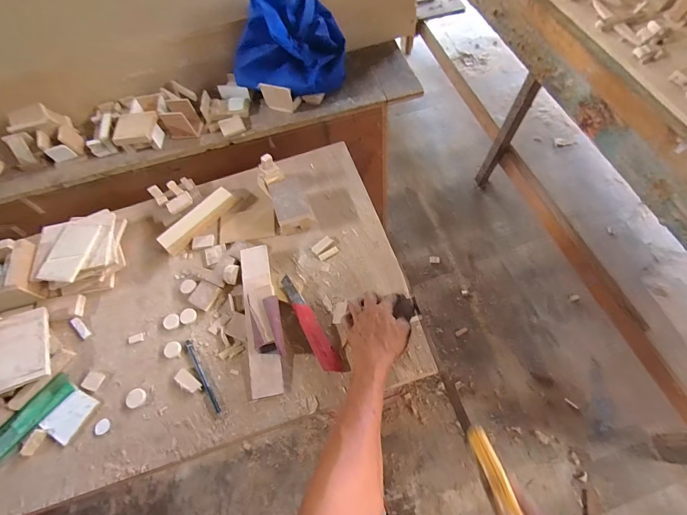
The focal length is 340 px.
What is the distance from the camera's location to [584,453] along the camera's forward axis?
1079 mm

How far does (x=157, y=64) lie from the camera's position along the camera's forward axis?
2.725ft

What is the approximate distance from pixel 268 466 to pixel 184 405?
79.1 cm

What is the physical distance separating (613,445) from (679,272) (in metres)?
0.757

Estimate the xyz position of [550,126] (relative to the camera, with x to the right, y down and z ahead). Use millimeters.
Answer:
(1061, -668, 1741)

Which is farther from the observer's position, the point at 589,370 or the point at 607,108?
the point at 589,370

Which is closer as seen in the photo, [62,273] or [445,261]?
[62,273]

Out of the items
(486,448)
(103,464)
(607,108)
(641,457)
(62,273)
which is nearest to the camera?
(486,448)

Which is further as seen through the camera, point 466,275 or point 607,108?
point 466,275

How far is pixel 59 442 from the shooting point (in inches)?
20.63

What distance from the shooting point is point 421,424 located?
3.853 ft

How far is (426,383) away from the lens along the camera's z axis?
1.231 meters

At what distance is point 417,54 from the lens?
2001 millimetres

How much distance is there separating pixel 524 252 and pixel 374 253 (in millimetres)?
1094

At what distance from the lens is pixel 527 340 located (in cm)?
127.6

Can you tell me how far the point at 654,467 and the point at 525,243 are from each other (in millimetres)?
841

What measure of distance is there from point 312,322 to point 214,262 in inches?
9.14

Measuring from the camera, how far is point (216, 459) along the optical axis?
1172 mm

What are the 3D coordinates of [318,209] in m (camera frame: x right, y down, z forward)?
(-0.052, -0.098, 0.698)

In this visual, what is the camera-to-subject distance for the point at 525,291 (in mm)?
1364

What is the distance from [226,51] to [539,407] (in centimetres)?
145.7

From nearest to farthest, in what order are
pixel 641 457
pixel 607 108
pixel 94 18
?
pixel 94 18, pixel 607 108, pixel 641 457

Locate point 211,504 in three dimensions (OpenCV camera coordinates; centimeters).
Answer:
(-43.0, 80.8, 111.0)
